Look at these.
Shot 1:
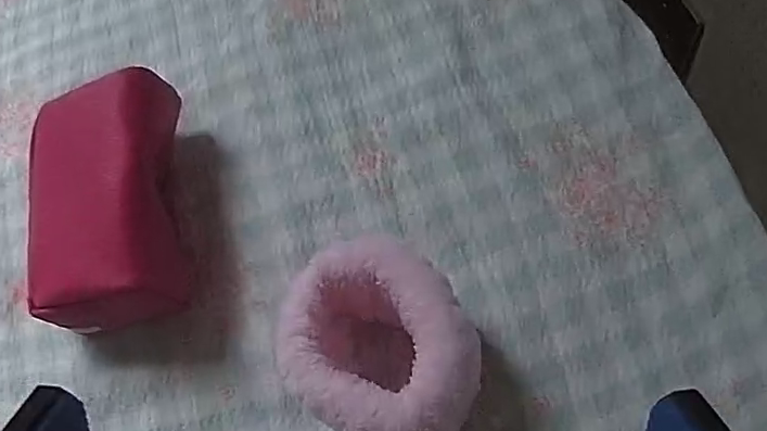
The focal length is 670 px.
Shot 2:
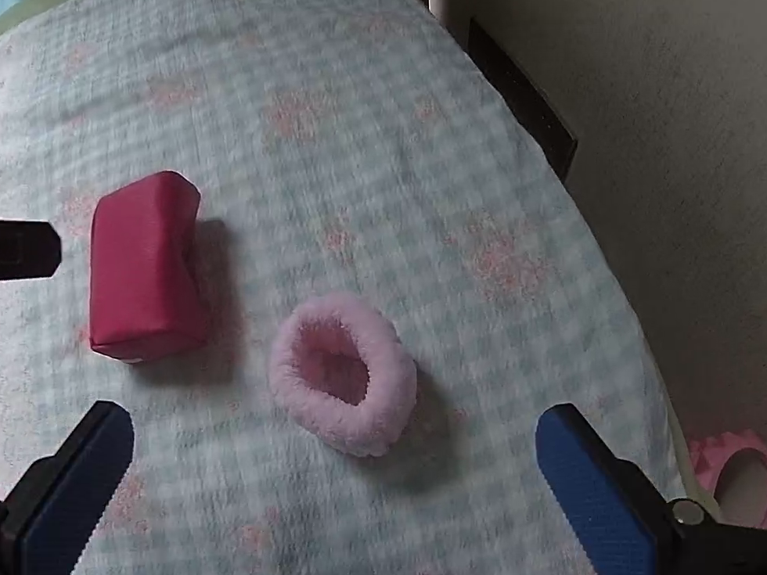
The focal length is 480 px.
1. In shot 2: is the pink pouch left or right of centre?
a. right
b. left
b
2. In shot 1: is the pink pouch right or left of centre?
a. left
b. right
a
